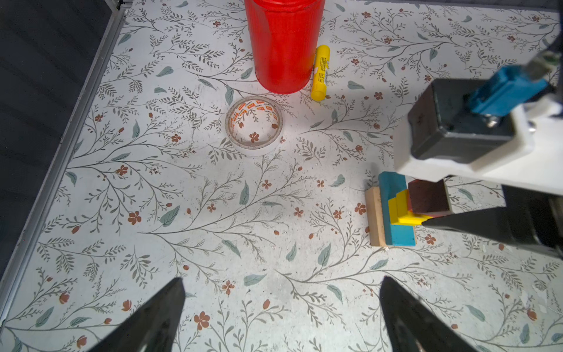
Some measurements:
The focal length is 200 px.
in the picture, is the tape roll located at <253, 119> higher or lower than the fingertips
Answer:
higher
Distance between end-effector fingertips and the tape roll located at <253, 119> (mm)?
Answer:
288 millimetres
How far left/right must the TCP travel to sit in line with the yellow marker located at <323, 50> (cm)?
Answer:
8.1 centimetres to the right
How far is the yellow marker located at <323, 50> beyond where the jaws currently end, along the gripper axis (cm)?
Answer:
35.0 centimetres
